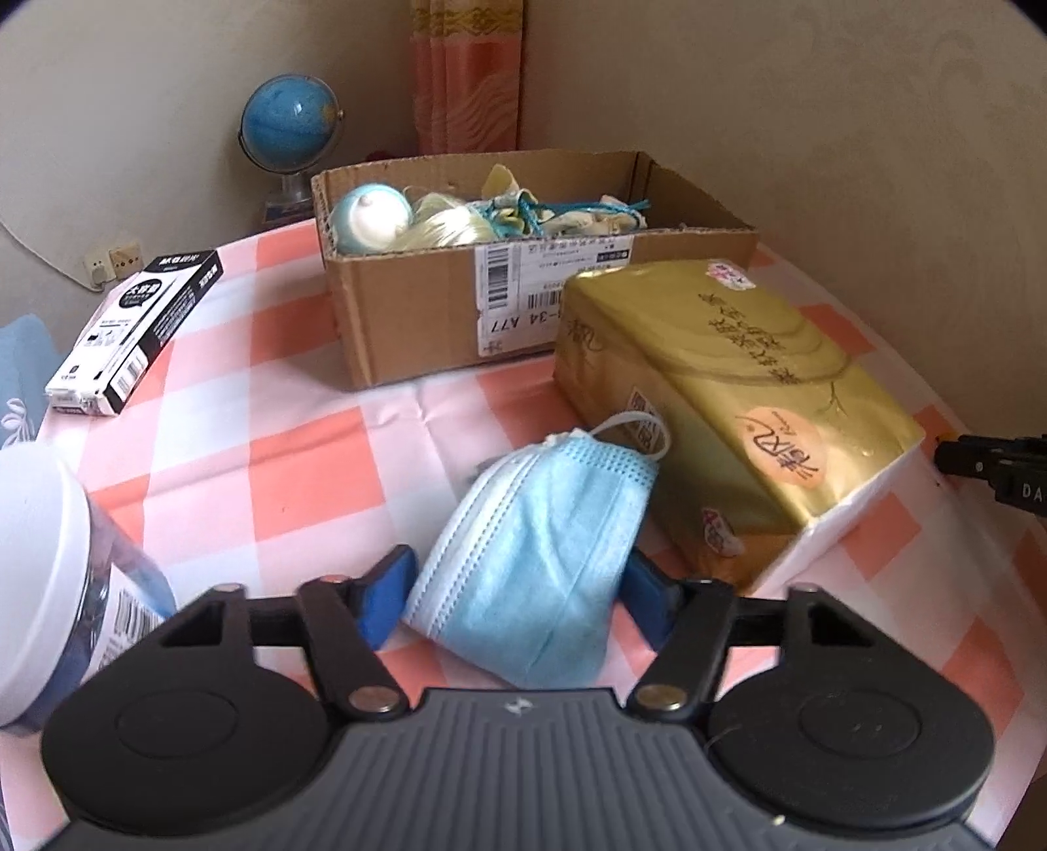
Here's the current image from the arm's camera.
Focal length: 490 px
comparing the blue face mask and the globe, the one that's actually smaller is the blue face mask.
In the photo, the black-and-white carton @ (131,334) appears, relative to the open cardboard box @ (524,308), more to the left.
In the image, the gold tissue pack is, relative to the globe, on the right.
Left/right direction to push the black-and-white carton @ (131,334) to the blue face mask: right.
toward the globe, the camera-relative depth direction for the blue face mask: farther
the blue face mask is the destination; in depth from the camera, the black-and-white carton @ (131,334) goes closer
